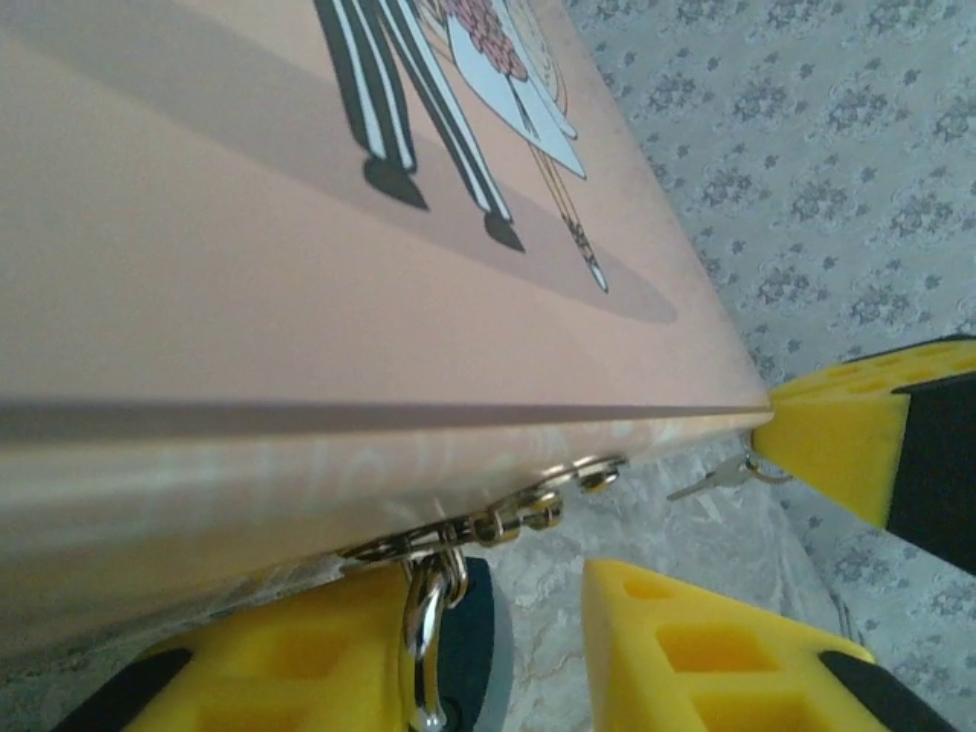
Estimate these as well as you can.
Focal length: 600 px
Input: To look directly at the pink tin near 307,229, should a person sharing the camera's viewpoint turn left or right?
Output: left
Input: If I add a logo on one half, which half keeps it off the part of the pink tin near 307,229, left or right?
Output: right
